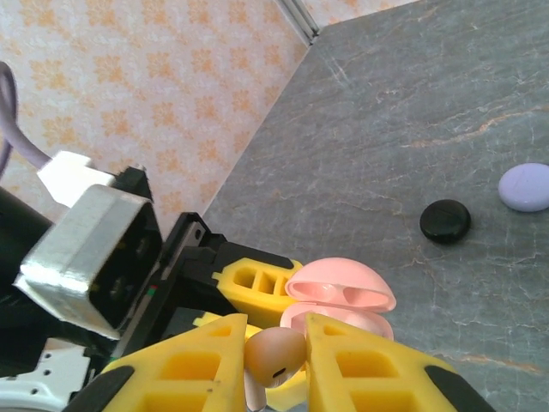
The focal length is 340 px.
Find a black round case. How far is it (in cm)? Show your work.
Location: (445, 221)
Endpoints: (445, 199), (445, 244)
Apparent size = 244 - 199 = 45 px
Physical size ~ 4.8 cm
Distance from the camera = focal length * physical size / apparent size = 340 * 4.8 / 45 = 36.3 cm
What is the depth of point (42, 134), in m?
0.565
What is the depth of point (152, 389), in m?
0.057
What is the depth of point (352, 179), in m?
0.479
